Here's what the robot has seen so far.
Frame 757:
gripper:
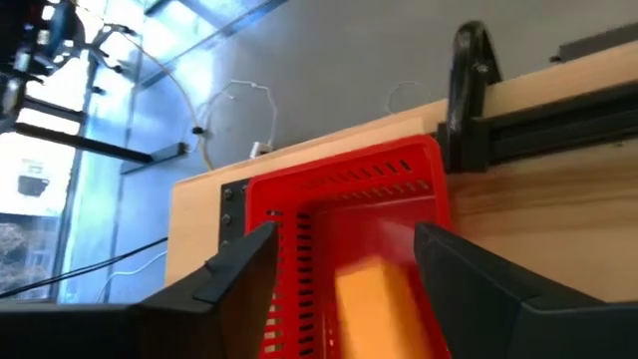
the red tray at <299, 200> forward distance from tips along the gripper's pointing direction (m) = 0.090
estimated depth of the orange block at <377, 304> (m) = 0.170
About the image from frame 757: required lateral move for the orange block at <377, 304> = right
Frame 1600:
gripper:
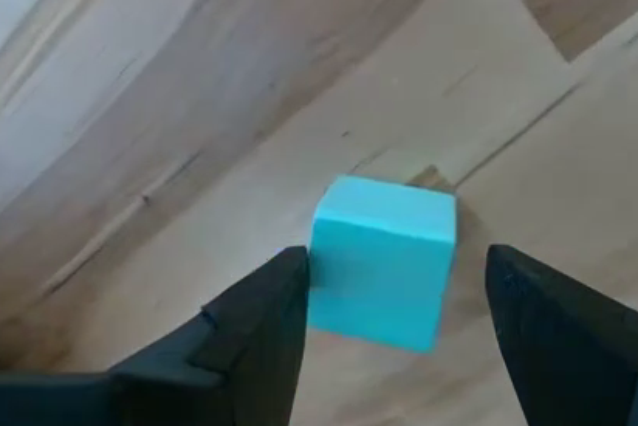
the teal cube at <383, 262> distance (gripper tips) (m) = 0.007
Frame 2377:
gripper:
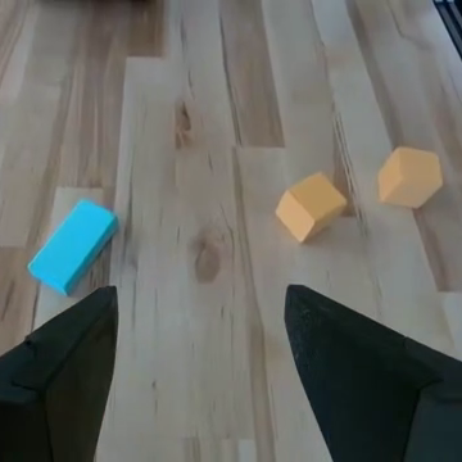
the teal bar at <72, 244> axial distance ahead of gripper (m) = 0.152
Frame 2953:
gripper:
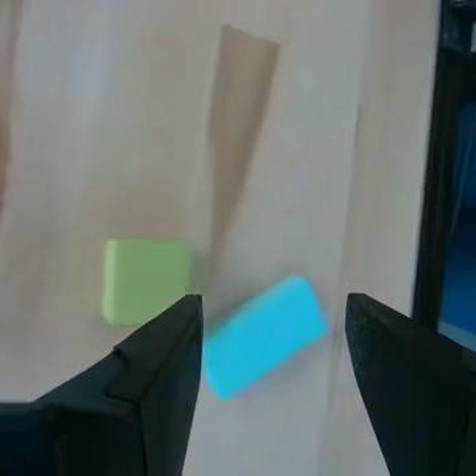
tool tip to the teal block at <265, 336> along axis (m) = 0.070
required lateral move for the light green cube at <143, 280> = left
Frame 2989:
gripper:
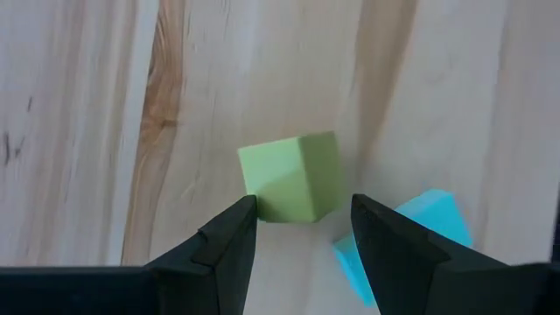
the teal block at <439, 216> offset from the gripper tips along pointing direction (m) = 0.020
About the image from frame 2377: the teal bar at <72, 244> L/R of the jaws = left
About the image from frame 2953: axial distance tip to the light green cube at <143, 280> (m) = 0.073
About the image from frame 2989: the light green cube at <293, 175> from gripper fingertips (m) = 0.016
